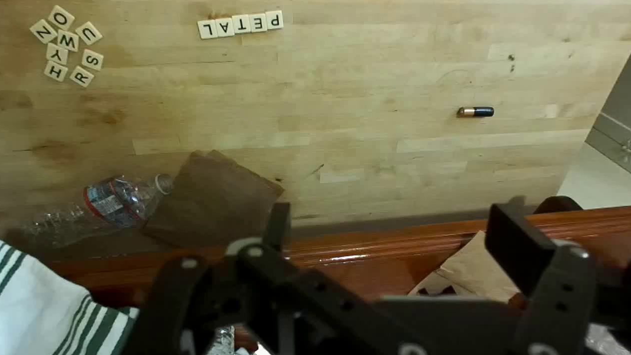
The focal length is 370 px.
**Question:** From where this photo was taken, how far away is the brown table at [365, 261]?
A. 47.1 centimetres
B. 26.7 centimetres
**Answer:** A.

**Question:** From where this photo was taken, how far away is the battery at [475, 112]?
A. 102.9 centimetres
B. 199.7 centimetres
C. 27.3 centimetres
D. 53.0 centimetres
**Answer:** D.

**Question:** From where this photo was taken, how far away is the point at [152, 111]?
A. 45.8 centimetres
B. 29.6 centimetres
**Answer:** A.

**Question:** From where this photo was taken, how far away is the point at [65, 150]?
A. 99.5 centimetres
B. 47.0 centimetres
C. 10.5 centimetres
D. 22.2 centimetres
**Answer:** B.

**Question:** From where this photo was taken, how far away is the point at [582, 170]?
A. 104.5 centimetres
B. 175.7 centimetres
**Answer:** A.

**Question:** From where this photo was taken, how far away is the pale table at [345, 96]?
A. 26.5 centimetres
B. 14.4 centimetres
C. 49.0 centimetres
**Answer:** C.

